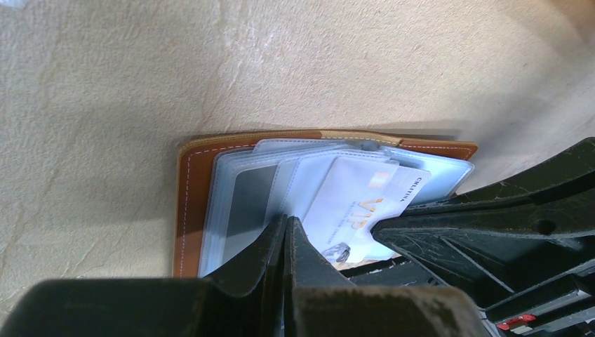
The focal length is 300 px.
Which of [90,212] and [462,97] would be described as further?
[462,97]

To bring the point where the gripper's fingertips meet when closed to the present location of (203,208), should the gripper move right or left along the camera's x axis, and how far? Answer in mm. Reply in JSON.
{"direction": "left", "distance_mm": 32}

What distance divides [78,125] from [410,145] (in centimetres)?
13.7

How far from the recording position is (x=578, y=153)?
15.4 centimetres

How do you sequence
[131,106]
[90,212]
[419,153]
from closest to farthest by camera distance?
1. [131,106]
2. [90,212]
3. [419,153]

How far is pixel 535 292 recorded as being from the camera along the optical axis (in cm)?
15.4

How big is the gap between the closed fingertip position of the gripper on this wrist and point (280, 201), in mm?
16

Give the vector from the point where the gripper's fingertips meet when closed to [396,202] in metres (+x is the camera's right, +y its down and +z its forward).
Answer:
(0.060, -0.007, 0.018)

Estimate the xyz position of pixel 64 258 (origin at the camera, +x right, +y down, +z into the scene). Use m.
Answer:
(-0.095, 0.035, 0.119)

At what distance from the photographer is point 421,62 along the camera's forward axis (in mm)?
125

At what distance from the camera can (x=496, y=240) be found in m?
0.157

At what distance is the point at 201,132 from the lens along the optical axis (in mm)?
104

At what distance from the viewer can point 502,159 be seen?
24.6 centimetres

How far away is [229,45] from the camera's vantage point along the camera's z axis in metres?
0.087

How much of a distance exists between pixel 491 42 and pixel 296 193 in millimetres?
112

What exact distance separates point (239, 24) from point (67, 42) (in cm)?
4.2

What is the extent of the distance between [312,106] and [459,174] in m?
0.105

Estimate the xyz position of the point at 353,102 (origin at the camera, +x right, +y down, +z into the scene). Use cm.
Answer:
(2.2, -2.8, 12.6)

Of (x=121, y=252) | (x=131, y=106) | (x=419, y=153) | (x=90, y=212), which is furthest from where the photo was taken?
(x=419, y=153)

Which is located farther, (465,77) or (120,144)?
(465,77)

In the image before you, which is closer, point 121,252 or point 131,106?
point 131,106

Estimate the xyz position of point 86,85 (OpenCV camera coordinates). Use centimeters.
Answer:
(-5.7, -2.3, 7.9)

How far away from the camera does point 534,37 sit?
14.6cm

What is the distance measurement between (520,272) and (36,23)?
0.702 feet

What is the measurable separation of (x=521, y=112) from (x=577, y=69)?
1.51 inches

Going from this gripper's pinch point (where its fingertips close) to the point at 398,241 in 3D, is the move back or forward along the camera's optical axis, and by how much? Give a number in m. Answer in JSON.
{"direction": "forward", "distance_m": 0.028}

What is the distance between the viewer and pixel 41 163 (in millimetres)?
88
